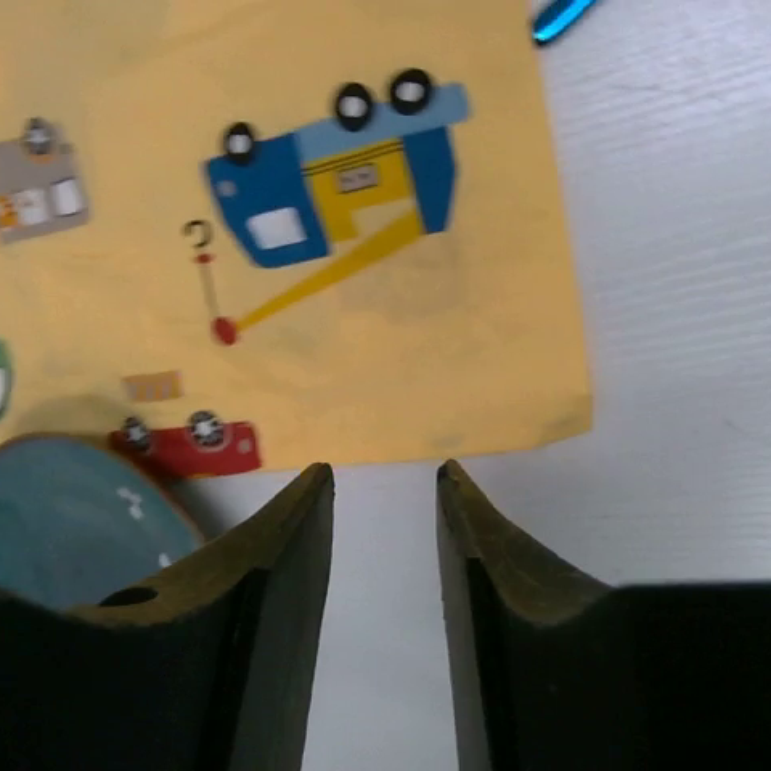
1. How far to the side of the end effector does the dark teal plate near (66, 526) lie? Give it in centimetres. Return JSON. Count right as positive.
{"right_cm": -17.9}
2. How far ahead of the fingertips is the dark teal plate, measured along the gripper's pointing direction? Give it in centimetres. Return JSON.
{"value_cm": 8.3}
